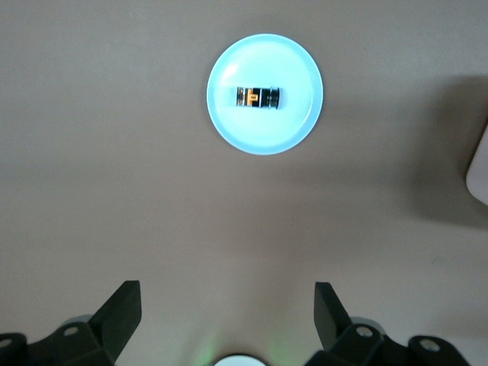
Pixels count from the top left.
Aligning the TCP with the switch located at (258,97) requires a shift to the right.
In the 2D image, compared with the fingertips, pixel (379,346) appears lower.
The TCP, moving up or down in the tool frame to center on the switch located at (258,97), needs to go 0.172 meters up.
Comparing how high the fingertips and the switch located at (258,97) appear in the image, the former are lower.
